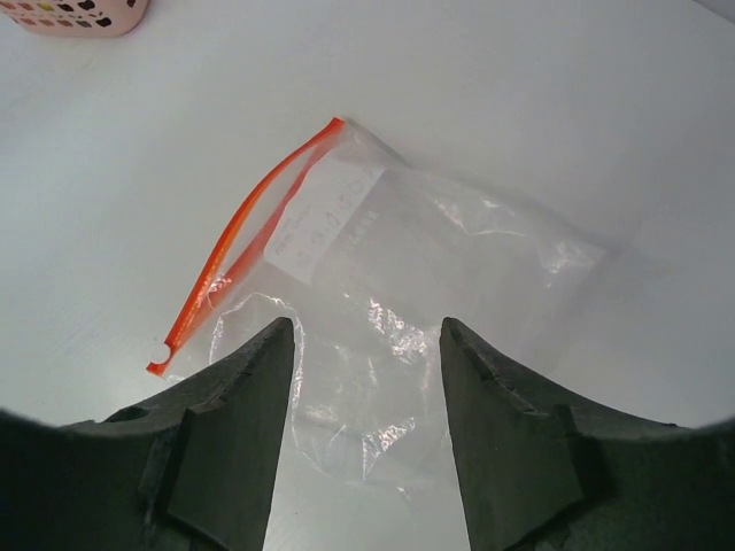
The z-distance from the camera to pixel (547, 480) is 0.06 metres.
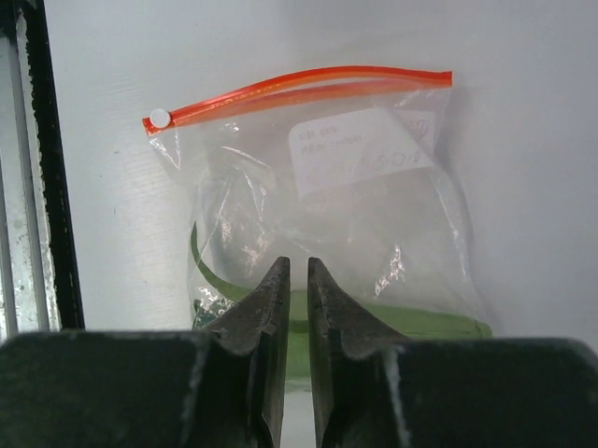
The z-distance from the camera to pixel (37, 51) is 0.37 metres.
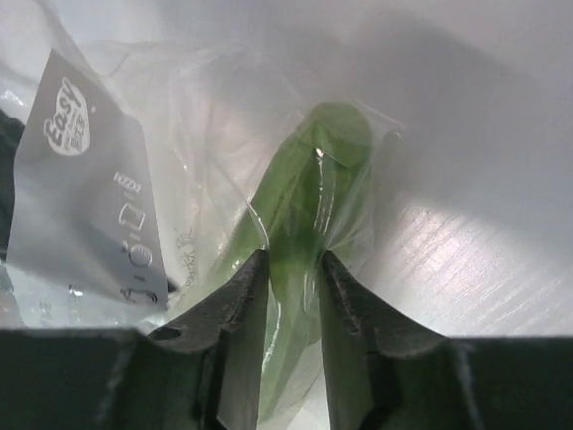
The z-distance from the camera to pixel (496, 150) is 0.13 metres.
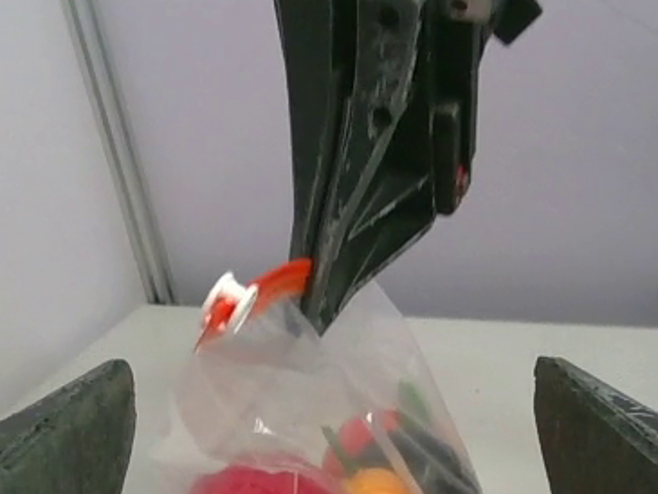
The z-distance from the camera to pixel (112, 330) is 0.87 metres.
